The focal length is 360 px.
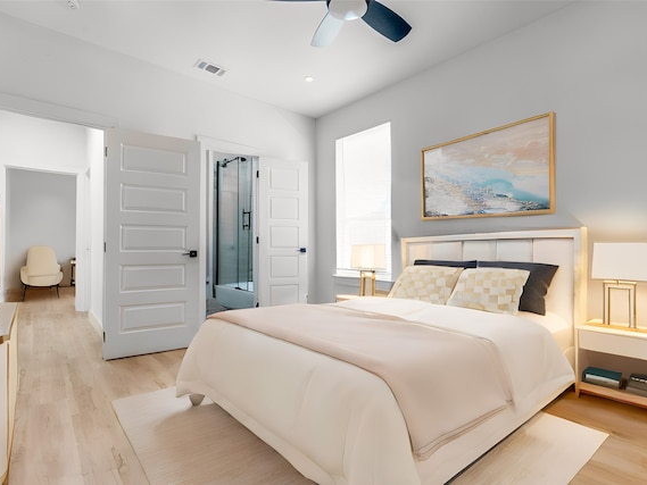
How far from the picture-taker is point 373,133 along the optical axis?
14.6 feet

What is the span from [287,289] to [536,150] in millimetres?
3153

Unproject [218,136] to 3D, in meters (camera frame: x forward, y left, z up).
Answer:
(4.29, 1.22, 1.24)

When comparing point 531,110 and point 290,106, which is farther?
point 290,106

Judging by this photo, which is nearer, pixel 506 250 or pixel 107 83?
pixel 506 250

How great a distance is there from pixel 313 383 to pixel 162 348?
2788 millimetres

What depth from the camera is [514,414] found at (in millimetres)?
1717

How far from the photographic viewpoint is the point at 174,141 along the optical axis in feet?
12.4

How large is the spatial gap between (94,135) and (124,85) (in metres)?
1.49

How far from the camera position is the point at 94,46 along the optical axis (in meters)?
3.47

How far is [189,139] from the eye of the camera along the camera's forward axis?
13.3 ft

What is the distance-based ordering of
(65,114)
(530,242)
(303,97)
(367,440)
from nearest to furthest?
(367,440) < (530,242) < (65,114) < (303,97)

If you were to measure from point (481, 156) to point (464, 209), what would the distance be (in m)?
0.51

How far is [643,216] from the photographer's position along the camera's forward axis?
7.69 feet

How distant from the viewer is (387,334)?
71.4 inches

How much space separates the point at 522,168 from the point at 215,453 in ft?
9.82

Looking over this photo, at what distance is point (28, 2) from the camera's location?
2.89 metres

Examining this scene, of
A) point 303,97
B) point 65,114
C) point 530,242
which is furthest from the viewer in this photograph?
point 303,97

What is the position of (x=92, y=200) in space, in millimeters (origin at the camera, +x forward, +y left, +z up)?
(5120, 3160, 578)

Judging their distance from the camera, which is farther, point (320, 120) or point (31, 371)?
point (320, 120)

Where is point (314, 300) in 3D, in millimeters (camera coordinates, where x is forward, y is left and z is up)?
(5202, 122, -831)

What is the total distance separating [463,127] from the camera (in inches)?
135

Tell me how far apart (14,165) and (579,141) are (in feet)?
21.7
